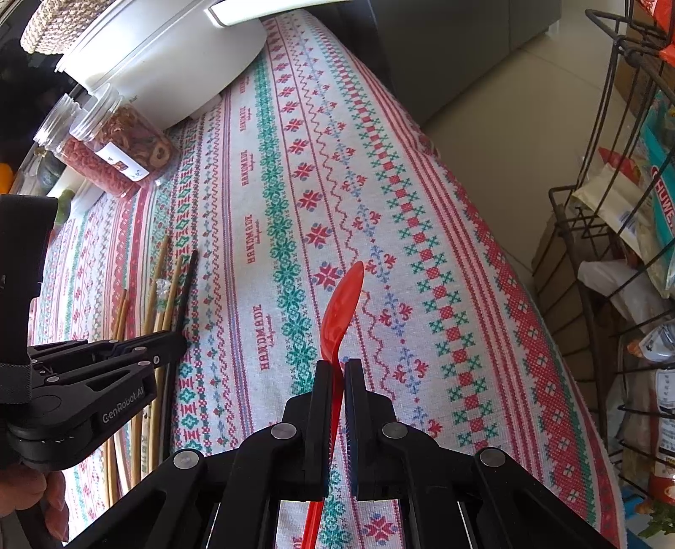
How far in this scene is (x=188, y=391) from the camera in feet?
0.612

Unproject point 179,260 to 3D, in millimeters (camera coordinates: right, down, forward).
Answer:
(-128, -19, 226)

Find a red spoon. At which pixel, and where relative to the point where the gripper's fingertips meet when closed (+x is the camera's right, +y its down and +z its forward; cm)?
(341,303), offset (0.0, -2.9, -0.6)

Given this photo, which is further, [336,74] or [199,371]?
[336,74]

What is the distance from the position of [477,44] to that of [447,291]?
2.026 feet

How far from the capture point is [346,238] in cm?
18.4

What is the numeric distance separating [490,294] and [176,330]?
8.02 inches

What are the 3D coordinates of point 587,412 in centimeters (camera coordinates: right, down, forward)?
(12.9, 6.7, 11.2)

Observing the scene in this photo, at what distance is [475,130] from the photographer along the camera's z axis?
0.538 meters

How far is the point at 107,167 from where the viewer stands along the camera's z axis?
0.247 metres

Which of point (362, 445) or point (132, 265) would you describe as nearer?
point (362, 445)

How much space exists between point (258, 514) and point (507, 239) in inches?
20.65

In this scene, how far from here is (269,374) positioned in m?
0.172

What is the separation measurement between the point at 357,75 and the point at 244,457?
29.0cm

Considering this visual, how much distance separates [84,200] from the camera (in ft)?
0.971

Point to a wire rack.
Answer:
(598,235)

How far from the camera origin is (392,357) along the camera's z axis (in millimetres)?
151

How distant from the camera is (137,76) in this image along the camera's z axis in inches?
8.08

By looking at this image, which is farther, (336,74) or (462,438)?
(336,74)
